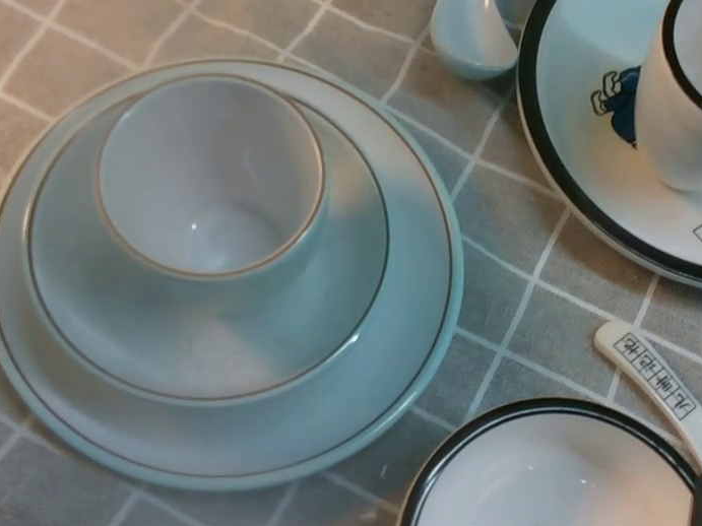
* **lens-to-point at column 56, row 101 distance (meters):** 0.414
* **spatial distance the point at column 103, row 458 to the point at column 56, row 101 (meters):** 0.160
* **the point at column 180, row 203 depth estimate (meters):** 0.310
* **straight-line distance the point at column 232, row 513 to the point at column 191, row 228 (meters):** 0.112
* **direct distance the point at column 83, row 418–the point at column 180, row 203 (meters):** 0.096
